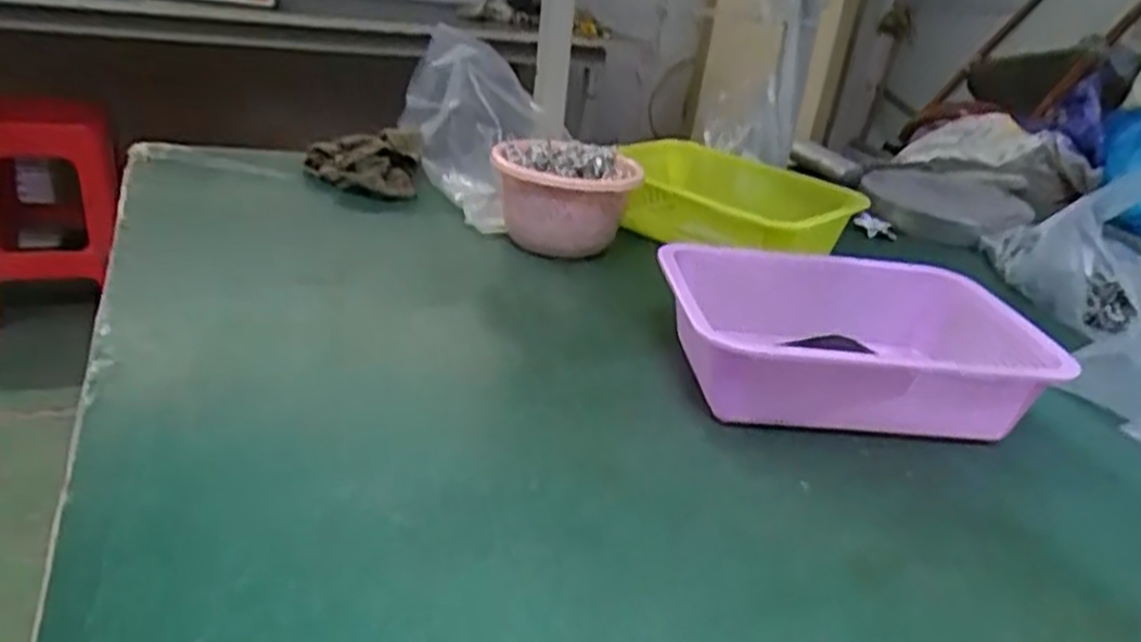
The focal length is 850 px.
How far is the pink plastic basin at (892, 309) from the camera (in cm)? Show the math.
Edge pixels: (677, 335), (1079, 363)
Physical span: about 30.8 cm
Span in the image = sqrt((1079 - 677)^2 + (363 - 335)^2) = 403 px
Distance from the camera = focal length * physical span / span in the image = 850 * 30.8 / 403 = 65.0 cm
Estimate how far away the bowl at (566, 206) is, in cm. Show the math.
Edge pixels: (493, 168), (642, 169)
Physical span: about 15.1 cm
Span in the image = sqrt((642 - 493)^2 + (169 - 168)^2) = 149 px
Distance from the camera = focal length * physical span / span in the image = 850 * 15.1 / 149 = 86.1 cm
